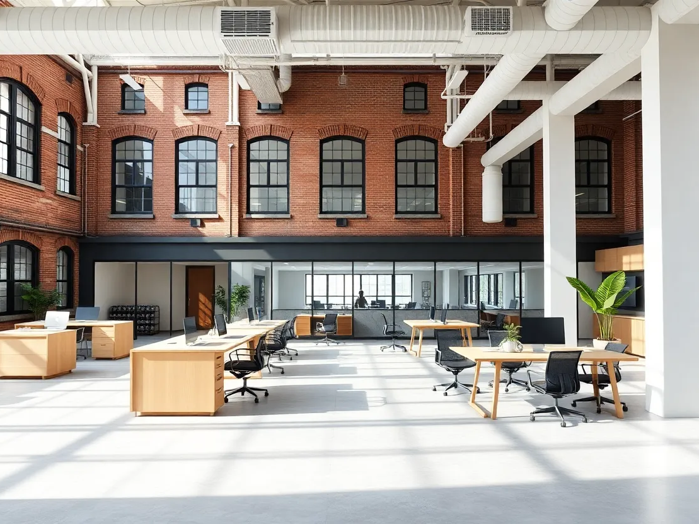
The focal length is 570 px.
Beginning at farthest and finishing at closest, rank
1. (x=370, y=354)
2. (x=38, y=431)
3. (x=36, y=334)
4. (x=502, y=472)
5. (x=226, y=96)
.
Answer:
(x=226, y=96) → (x=370, y=354) → (x=36, y=334) → (x=38, y=431) → (x=502, y=472)

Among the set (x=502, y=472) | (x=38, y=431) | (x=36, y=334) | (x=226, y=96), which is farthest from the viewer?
(x=226, y=96)

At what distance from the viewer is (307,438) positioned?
594 cm

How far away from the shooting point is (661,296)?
23.0 ft

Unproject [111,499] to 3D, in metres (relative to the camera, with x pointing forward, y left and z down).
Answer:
(4.25, 1.78, 1.78)

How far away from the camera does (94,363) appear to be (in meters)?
11.9

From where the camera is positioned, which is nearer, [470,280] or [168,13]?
[168,13]

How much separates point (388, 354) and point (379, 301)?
10.9 ft

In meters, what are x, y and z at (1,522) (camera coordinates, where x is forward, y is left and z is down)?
(3.84, 2.36, 1.76)

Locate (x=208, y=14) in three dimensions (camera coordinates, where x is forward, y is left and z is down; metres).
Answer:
(7.30, 1.81, -3.19)

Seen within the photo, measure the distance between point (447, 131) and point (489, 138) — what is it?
1.17 metres

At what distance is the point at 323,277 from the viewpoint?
15926 mm

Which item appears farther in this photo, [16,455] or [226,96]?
[226,96]

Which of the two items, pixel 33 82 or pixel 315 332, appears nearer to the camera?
pixel 33 82

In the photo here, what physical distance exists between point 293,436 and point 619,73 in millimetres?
6740

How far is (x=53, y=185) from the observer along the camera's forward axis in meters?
14.3

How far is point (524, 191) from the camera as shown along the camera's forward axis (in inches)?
634

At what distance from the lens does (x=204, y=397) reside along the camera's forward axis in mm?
6948

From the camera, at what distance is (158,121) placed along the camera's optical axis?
15.9 metres

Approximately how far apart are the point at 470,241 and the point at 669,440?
33.1 feet

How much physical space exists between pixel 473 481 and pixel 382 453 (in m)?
1.01

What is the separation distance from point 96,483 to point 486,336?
1267cm

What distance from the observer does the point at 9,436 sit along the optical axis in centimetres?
602
